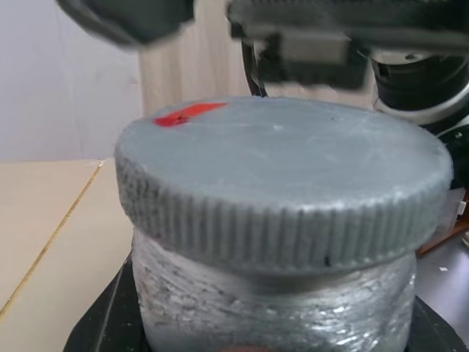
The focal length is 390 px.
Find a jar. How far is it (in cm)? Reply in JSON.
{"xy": [281, 221], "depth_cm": 5.1}
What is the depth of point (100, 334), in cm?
6.3
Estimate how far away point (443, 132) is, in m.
0.252
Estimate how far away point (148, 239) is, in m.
0.058
